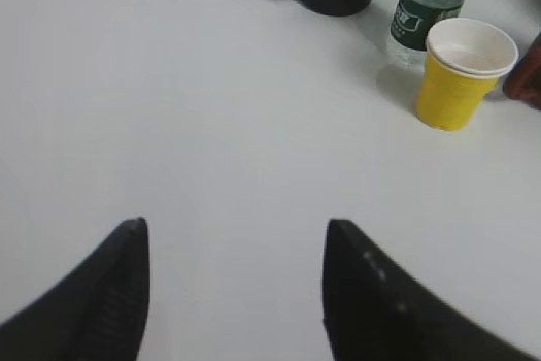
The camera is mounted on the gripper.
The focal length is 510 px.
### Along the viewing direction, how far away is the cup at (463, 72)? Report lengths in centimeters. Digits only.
41.5

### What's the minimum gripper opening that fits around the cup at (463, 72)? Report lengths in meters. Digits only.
0.065

